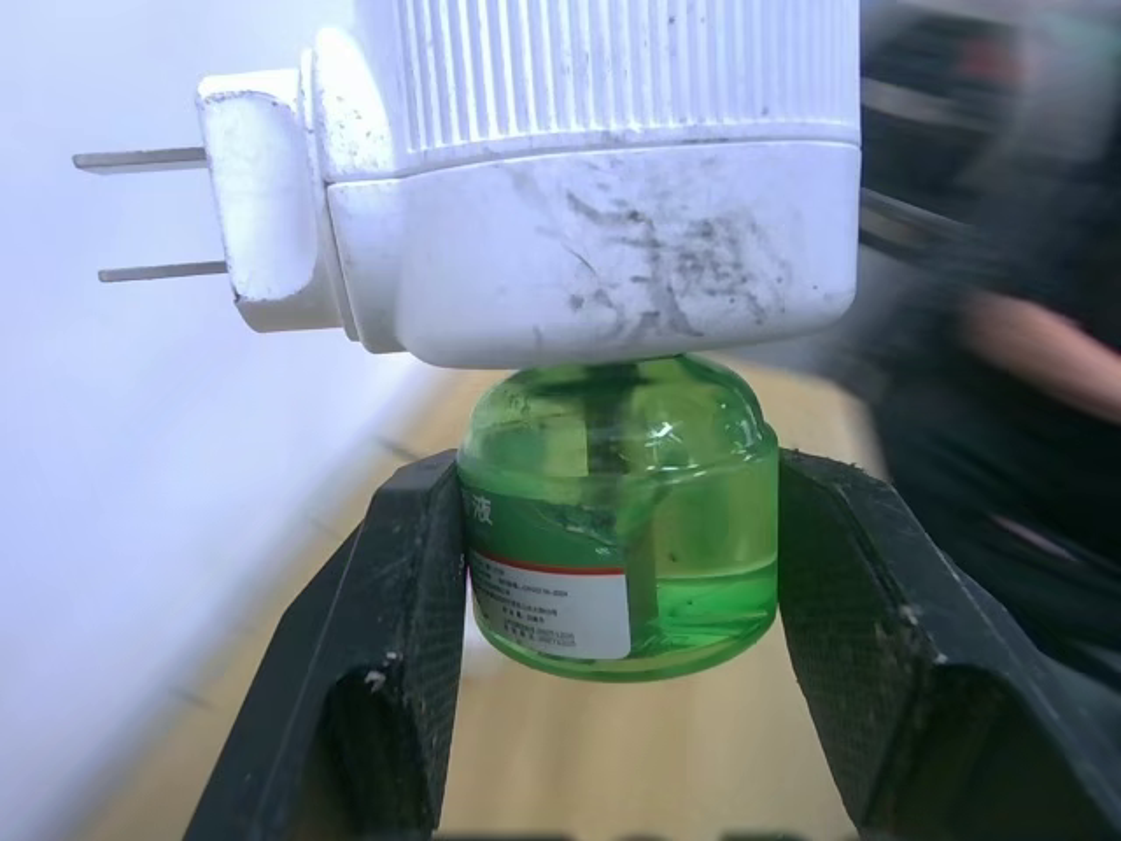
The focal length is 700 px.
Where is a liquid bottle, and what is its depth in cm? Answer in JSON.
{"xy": [617, 528], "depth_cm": 7.4}
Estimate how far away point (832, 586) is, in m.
0.07
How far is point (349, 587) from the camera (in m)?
0.07
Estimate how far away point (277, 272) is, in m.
0.07
